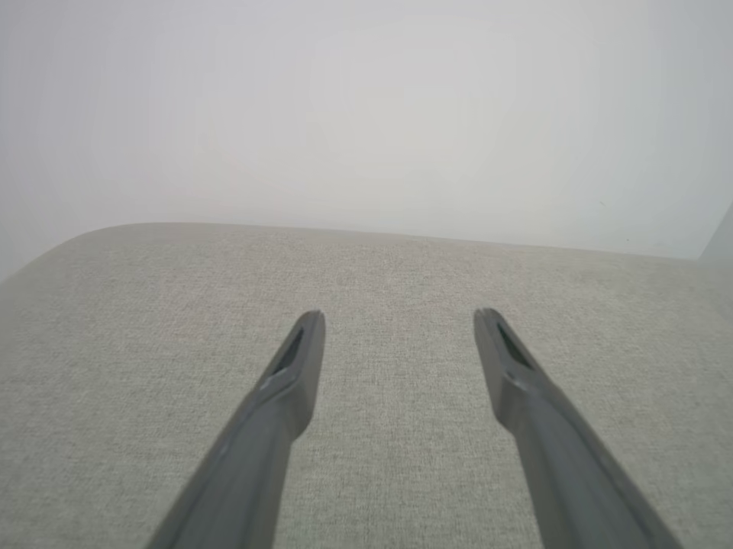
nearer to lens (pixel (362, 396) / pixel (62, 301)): Pixel (362, 396)
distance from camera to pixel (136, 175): 61.1 cm
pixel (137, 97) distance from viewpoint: 54.9 cm
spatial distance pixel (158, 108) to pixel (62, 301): 34.7 cm
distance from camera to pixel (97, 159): 59.6 cm
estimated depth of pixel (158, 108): 55.7 cm
